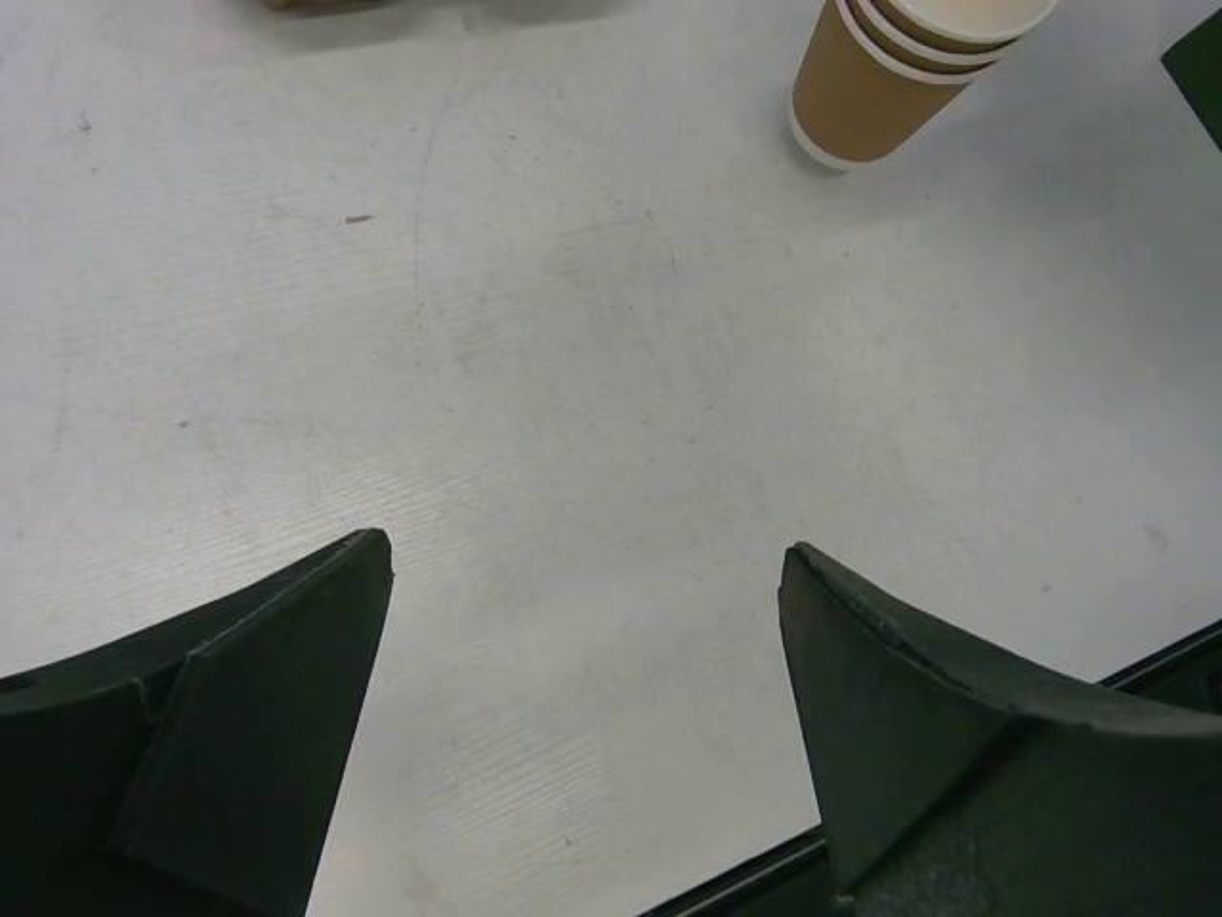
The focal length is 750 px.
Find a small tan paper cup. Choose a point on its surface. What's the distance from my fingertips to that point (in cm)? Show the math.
Where the fingertips would meet: pixel (581, 553), depth ≈ 14.9 cm
Small tan paper cup: pixel (860, 100), depth ≈ 33.5 cm
Ahead = object depth - fingertip depth = 33.5 - 14.9 = 18.6 cm
Right of the fingertips ≈ 11.9 cm
Down from the fingertips ≈ -18.2 cm
Total distance = √(ahead² + right² + down²) = √(18.6² + 11.9² + (-18.2)²) = 28.6 cm
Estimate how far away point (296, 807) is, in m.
0.108
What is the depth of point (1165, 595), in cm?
42.6
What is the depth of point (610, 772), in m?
0.337
